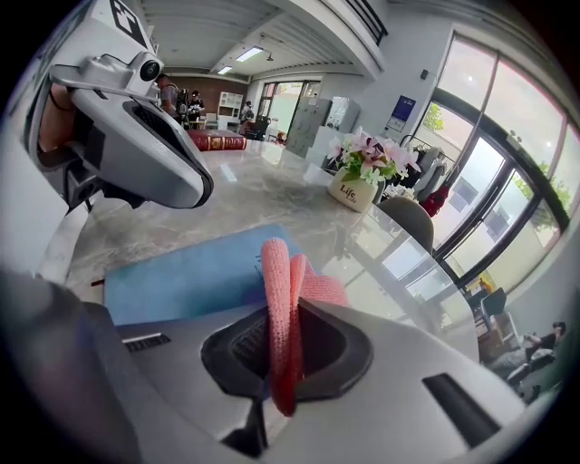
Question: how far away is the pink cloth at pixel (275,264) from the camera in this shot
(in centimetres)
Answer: approx. 9.5 centimetres

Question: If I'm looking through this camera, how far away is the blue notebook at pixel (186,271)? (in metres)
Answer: approx. 0.105 metres

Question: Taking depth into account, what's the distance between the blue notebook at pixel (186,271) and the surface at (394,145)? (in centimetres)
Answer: approx. 38.8 centimetres

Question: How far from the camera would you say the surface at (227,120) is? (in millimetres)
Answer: approx. 3955 millimetres

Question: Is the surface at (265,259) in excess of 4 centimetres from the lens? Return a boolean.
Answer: true

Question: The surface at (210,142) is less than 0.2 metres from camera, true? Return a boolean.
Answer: false

